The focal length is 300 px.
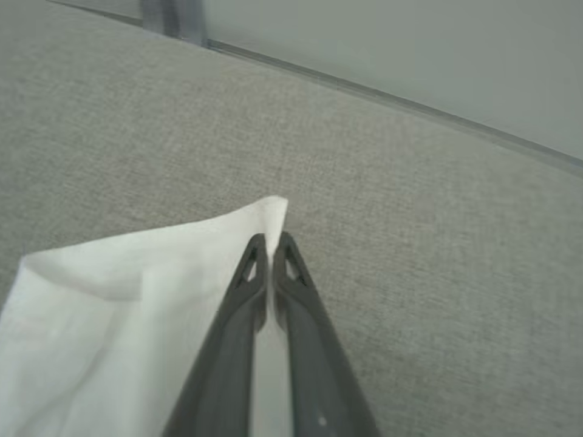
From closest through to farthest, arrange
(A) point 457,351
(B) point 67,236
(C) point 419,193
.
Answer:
(B) point 67,236
(A) point 457,351
(C) point 419,193

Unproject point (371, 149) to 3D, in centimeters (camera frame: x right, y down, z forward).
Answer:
(4.6, -4.0, 17.9)

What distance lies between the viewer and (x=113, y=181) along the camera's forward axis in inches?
5.28

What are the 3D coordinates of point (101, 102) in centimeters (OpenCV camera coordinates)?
(-10.2, -6.3, 14.9)

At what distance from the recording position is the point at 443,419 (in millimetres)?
134

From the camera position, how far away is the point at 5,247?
0.112 meters

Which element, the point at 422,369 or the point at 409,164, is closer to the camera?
the point at 422,369

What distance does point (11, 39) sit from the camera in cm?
15.3

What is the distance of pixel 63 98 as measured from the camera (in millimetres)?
145

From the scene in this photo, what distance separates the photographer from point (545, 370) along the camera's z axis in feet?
0.506

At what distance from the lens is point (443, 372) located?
141 mm

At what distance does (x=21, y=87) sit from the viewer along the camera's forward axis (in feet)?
0.464

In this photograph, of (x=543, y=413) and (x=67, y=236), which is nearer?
(x=67, y=236)

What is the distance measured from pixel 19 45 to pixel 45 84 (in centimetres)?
3.9

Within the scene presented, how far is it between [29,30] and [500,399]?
0.322 meters

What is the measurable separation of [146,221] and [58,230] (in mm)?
38

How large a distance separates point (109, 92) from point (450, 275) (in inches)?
8.10
